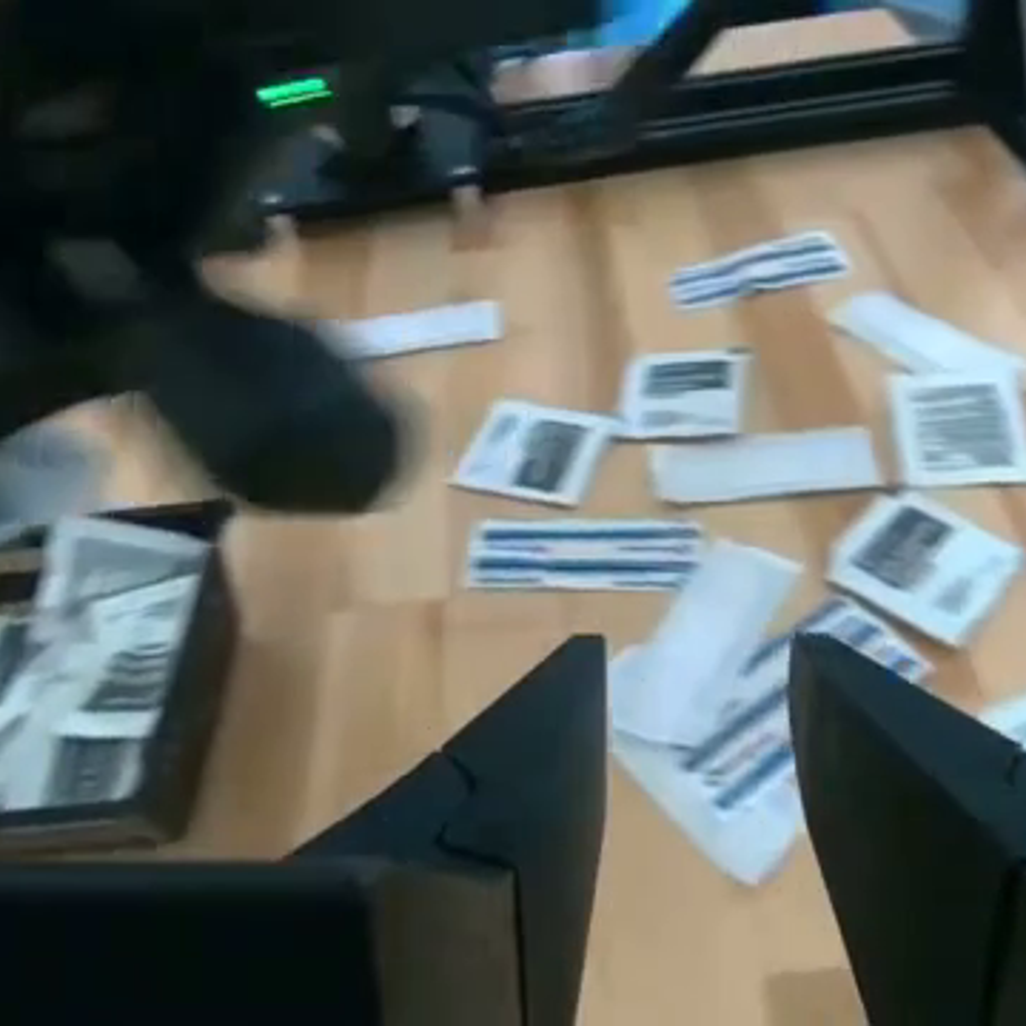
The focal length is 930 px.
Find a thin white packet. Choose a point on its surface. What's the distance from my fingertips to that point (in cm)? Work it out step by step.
Where the fingertips would meet: pixel (704, 683), depth ≈ 11.0 cm
Thin white packet: pixel (748, 468), depth ≈ 37.3 cm
Ahead = object depth - fingertip depth = 37.3 - 11.0 = 26.3 cm
Right of the fingertips ≈ 4.2 cm
Down from the fingertips ≈ -4.0 cm
Distance = sqrt(ahead^2 + right^2 + down^2) = sqrt(26.3^2 + 4.2^2 + (-4.0)^2) = 26.9 cm
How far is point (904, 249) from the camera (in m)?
0.467
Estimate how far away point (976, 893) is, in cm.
6.3
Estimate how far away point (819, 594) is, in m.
0.330
